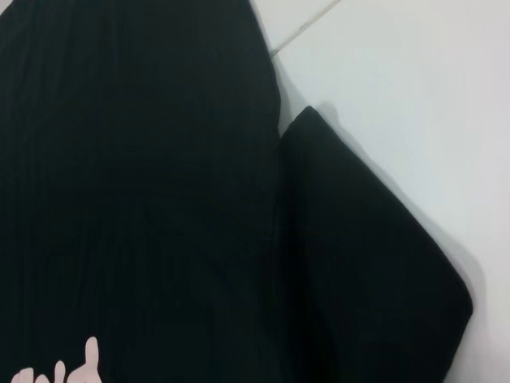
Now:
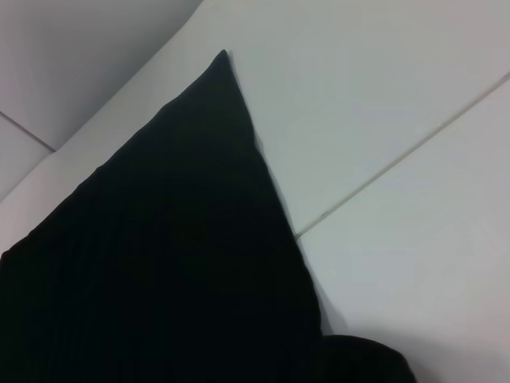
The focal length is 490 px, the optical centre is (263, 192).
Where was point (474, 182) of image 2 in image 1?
out of view
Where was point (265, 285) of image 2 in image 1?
[241, 108]
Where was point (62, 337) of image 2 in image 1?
[32, 162]
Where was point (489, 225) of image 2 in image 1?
[483, 37]
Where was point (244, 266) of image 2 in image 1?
[217, 87]
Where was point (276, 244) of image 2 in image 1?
[250, 62]
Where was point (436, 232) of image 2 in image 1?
[425, 46]
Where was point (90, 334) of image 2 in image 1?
[60, 159]
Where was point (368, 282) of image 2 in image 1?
[349, 102]
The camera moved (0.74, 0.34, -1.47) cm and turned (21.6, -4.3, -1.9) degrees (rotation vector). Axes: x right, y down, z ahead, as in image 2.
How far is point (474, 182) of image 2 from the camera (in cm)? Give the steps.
Same point in image 1: out of view, so can't triangulate
Estimated depth: about 25.3 cm
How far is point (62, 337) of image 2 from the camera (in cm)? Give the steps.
Same point in image 1: (32, 162)
Lens distortion: small
With the camera's turn undone = (32, 162) rotated by (-21.6, 4.3, 1.9) degrees = (64, 343)
Shift in y = 343 - 337 = 6 px, too small to triangulate
Estimated depth: about 44.6 cm
